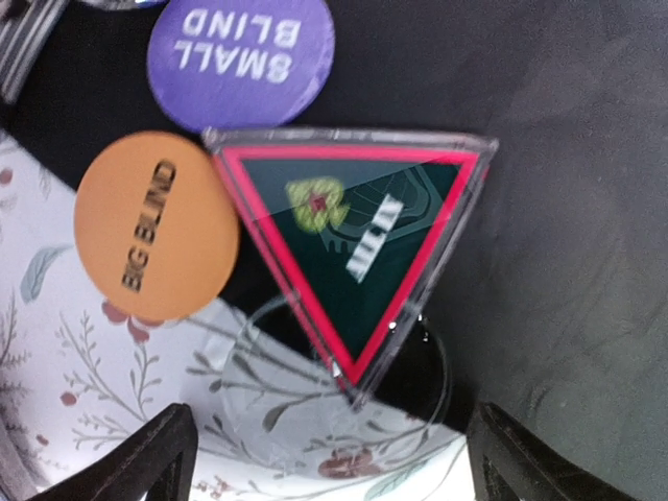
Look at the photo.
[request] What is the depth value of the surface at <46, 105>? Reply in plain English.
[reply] Approximately 7.6 centimetres.
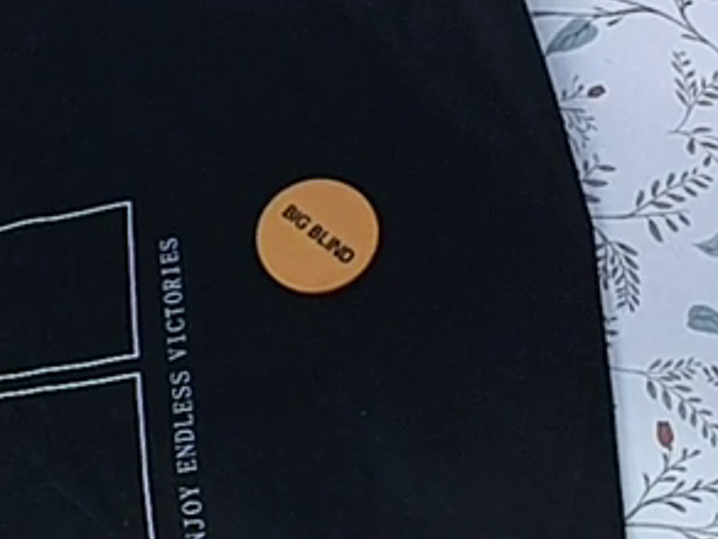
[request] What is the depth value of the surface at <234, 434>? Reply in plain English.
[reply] Approximately 30.1 centimetres.
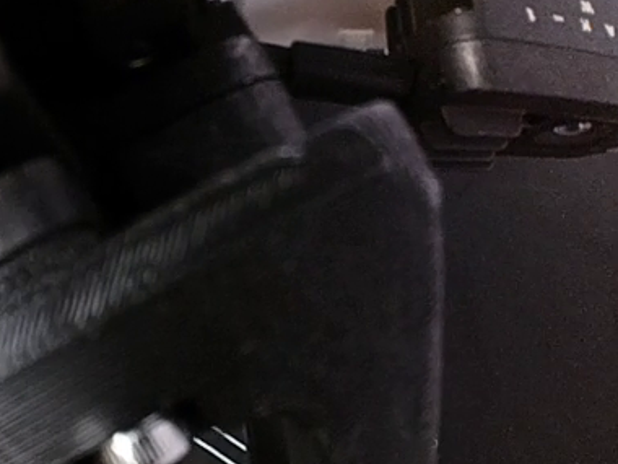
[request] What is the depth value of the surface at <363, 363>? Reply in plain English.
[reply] Approximately 3.3 centimetres.
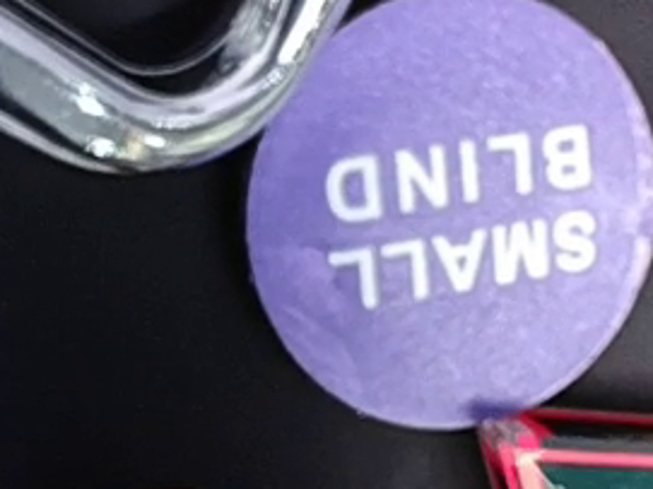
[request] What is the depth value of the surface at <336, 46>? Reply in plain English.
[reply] Approximately 7.8 centimetres.
